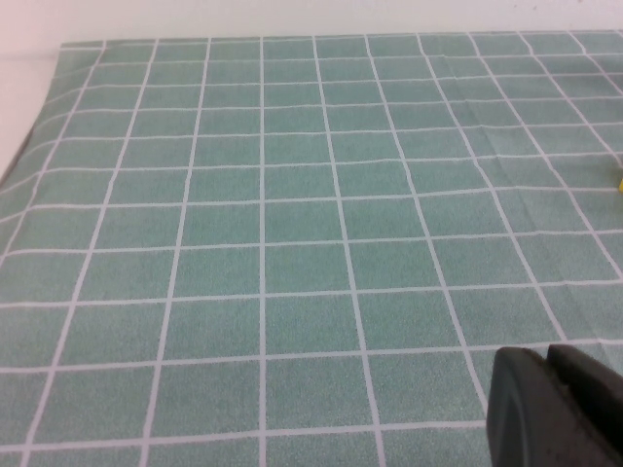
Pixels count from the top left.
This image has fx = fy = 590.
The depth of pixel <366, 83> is 499 millimeters.
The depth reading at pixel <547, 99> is 476 millimeters.
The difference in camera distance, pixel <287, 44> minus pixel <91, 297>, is 250 millimeters.
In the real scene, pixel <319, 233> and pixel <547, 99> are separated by 248 millimeters, point to point.
